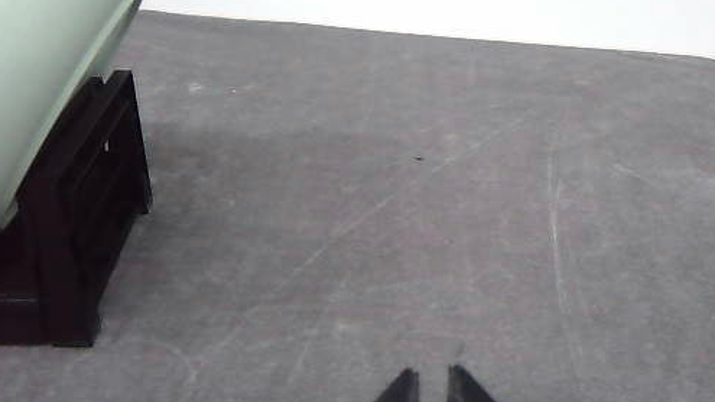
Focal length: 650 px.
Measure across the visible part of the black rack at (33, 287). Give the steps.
Actual span ~ 13.6 cm
Edge pixels: (11, 344), (124, 71)
Span in pixels = sqrt((124 - 11)**2 + (344 - 71)**2) = 295 px
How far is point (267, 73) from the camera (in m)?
0.558
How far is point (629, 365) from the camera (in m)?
0.304
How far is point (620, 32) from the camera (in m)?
0.712
